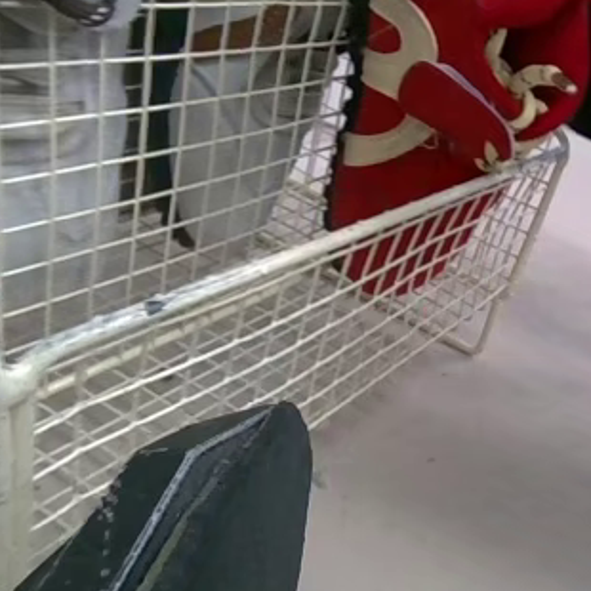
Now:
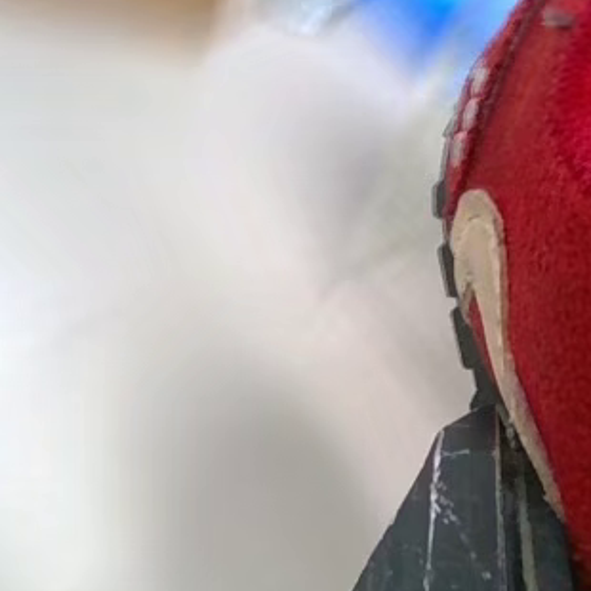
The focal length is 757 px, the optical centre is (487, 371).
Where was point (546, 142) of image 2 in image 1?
moved
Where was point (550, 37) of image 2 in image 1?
moved
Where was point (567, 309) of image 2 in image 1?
moved
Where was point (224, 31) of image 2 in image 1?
out of view
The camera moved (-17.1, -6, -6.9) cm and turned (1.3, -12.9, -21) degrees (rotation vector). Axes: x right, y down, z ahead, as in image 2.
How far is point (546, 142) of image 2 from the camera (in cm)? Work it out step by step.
In image 1: it moved, so can't triangulate
Depth ≈ 6.7 cm
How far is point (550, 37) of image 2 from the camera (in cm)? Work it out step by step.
In image 1: it moved, so can't triangulate
Depth ≈ 7.2 cm
